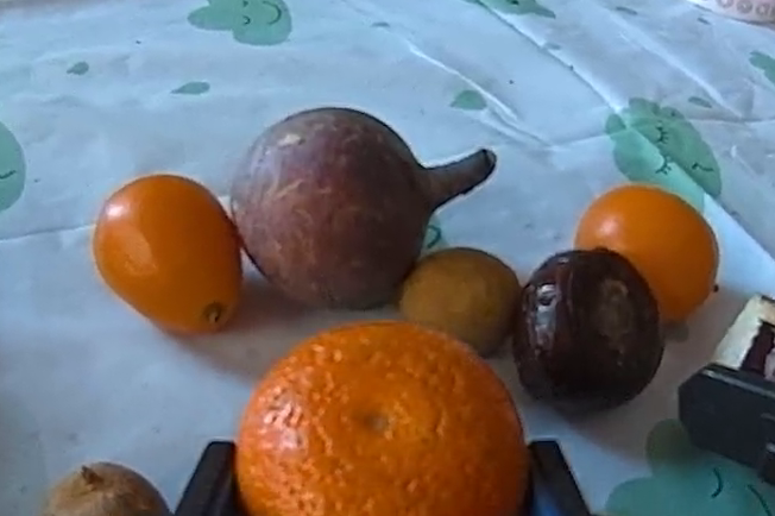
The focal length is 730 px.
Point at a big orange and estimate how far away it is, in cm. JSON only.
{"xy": [378, 441], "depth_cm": 9.9}
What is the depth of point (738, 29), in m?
0.369
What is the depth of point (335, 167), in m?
0.153
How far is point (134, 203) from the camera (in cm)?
15.8
